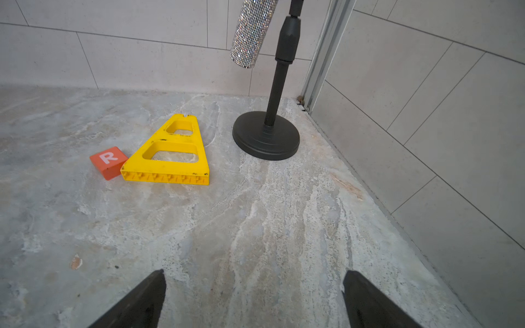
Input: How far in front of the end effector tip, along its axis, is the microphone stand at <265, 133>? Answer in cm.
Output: About 25.6 centimetres.
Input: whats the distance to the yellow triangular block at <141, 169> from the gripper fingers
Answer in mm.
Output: About 193 millimetres straight-line.
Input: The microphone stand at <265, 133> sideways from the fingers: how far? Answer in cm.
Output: Close to 1.6 centimetres to the right.
